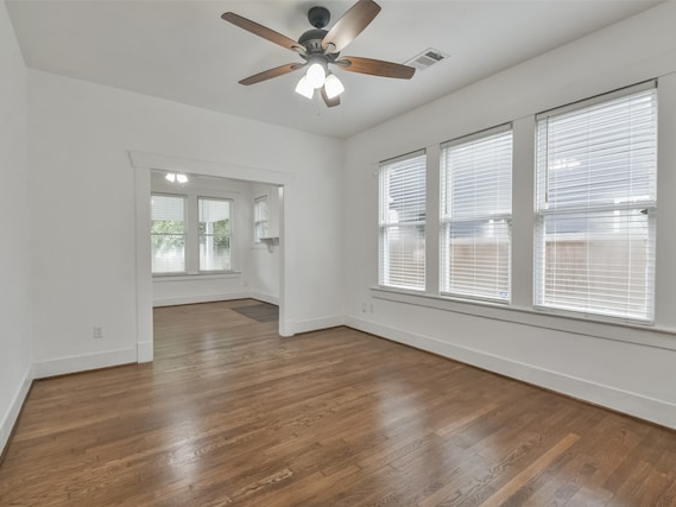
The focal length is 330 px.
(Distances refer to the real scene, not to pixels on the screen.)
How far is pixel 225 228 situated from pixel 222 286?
132 centimetres

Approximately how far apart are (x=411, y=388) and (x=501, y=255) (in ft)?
4.99

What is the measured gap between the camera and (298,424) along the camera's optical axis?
232cm

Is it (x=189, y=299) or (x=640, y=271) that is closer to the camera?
(x=640, y=271)

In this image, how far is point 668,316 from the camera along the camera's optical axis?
88.9 inches

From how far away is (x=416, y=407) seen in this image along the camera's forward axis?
255 cm

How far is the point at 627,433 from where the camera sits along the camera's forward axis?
2200 mm

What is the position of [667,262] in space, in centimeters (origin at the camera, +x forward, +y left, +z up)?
(225, -221, -6)

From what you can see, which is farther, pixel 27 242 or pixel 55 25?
pixel 27 242

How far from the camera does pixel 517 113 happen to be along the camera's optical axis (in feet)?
9.92

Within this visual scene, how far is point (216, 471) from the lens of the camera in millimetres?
1817

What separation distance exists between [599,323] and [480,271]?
1.07m

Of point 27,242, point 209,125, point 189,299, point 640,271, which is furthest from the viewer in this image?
point 189,299

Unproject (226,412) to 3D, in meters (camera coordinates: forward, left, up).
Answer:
(2.48, 0.83, -1.19)

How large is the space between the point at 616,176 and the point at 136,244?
4.34 metres

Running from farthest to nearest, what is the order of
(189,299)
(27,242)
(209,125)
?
(189,299)
(209,125)
(27,242)

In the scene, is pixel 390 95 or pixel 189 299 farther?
pixel 189 299

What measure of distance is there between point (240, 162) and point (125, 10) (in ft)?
6.46

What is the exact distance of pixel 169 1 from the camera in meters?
2.18

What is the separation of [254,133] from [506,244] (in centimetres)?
322

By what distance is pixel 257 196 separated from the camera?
7498 mm

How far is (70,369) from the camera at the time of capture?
3.19 metres

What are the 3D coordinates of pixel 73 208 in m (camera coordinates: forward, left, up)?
(3.20, 2.55, 0.44)
